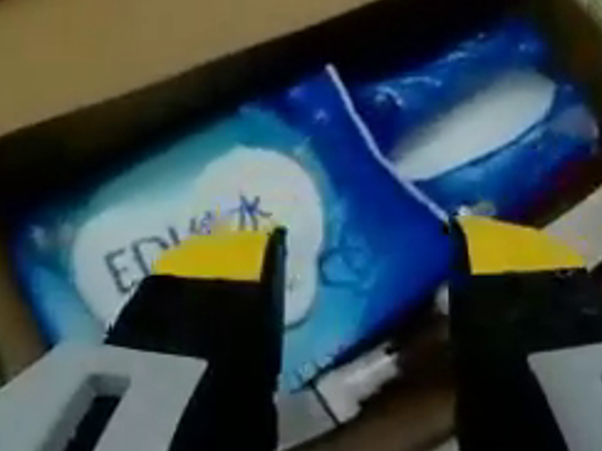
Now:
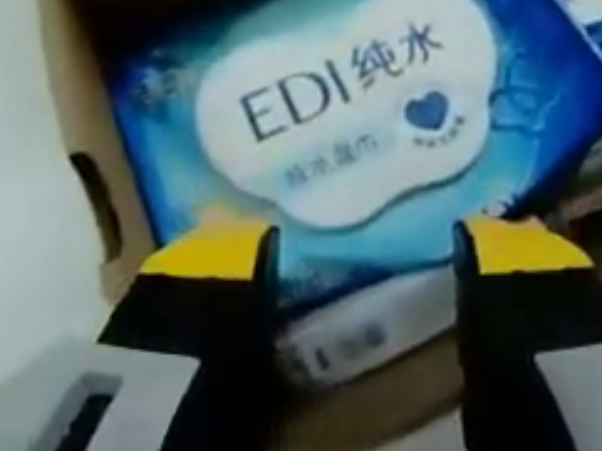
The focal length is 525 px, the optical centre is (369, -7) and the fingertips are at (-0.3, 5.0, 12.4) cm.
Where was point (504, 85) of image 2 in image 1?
[337, 245]
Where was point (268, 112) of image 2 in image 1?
[127, 270]
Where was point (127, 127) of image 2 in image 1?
[23, 272]
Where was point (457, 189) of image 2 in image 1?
[289, 339]
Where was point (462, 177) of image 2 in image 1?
[299, 326]
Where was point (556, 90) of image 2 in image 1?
[383, 252]
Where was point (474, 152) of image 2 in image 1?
[306, 307]
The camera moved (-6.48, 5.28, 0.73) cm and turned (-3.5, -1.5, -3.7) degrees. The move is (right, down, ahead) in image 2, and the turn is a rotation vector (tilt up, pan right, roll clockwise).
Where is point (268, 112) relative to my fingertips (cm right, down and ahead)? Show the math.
Same point in image 1: (127, 270)
Lens distortion: too large to triangulate
Depth by eye ≈ 17.4 cm
Right of the camera ≈ -3.5 cm
Down from the camera ≈ 4.1 cm
From the fingertips = (right, down, depth) − fingertips = (-3.5, 4.1, 17.4) − (-0.3, 5.0, 12.4) = (-3.2, -0.9, 5.0) cm
Would the fingertips close on that exact spot? no
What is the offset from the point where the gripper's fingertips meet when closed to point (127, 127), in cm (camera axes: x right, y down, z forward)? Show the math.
Same point in image 1: (23, 272)
Lens distortion: too large to triangulate
Depth by eye ≈ 16.8 cm
Right of the camera ≈ -8.6 cm
Down from the camera ≈ 4.8 cm
From the fingertips = (right, down, depth) − fingertips = (-8.6, 4.8, 16.8) − (-0.3, 5.0, 12.4) = (-8.3, -0.2, 4.4) cm
Would the fingertips close on that exact spot? no
